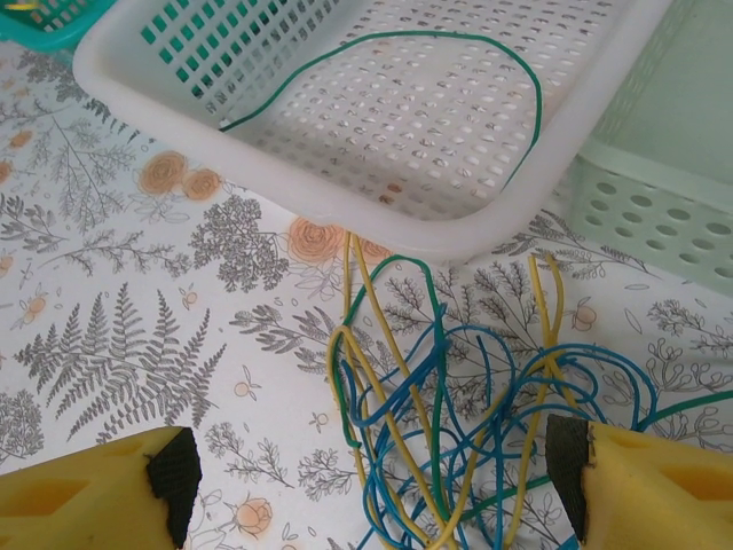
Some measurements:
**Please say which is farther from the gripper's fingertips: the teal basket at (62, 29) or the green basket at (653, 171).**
teal basket

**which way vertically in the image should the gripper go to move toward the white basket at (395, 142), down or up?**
up

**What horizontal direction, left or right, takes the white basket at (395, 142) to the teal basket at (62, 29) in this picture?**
left

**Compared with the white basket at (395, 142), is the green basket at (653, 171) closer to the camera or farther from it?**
closer

